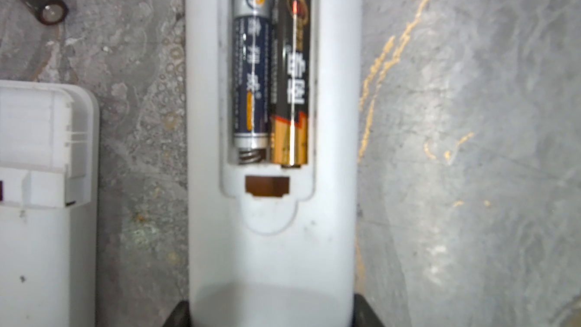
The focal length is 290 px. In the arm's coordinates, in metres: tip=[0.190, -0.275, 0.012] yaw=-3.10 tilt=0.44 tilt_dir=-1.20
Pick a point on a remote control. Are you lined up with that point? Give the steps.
Remote control: pixel (271, 240)
Where the gripper would land: (265, 317)
Error right in the picture ≈ 0.004 m
Error up in the picture ≈ 0.029 m
Picture right, in the arm's axes = (cos(yaw), sin(yaw)) = (cos(-3.10), sin(-3.10)) = (-0.999, -0.042)
Picture up, in the arm's axes = (-sin(yaw), cos(yaw)) = (0.042, -0.999)
Move = error right × picture right + error up × picture up = 0.004 × (-0.999, -0.042) + 0.029 × (0.042, -0.999) = (-0.003, -0.029) m
Target = tip + move = (0.190, -0.275) + (-0.003, -0.029) = (0.187, -0.304) m
Length of the move = √((-0.003)² + (-0.029)²) = 0.029 m
Lined up (within 0.02 m)? 0.029 ≥ 0.02, so no
